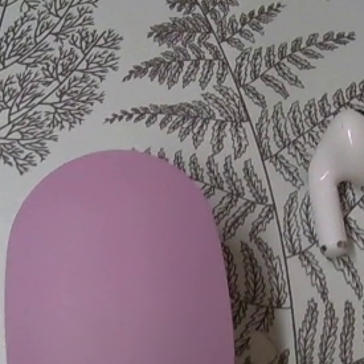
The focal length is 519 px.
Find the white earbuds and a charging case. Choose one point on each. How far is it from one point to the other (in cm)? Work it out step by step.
White earbuds: at (351, 171), depth ≈ 11.6 cm
Charging case: at (119, 308), depth ≈ 9.2 cm
Gap in the image plane ≈ 5.5 cm
Depth gap = 11.6 − 9.2 = 2.4 cm
Total distance = √(gap in the image plane² + depth gap²) = √(5.5² + 2.4²) = 6.0 cm
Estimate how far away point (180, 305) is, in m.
0.092
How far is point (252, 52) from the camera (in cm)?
13.6
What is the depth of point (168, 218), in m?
0.097
